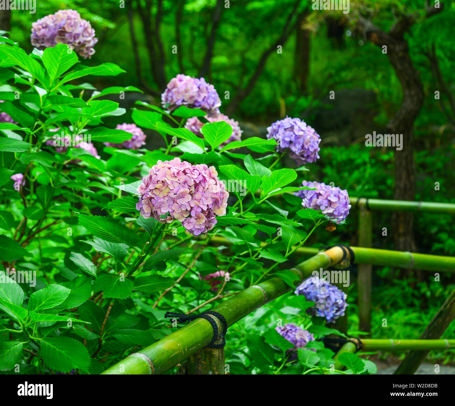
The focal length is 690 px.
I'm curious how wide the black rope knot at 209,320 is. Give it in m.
0.07
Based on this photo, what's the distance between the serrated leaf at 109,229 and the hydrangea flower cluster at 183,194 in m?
0.19
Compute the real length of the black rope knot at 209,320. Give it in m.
0.13
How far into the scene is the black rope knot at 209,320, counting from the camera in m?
1.37
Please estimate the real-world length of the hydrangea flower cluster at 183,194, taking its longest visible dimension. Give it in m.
0.16
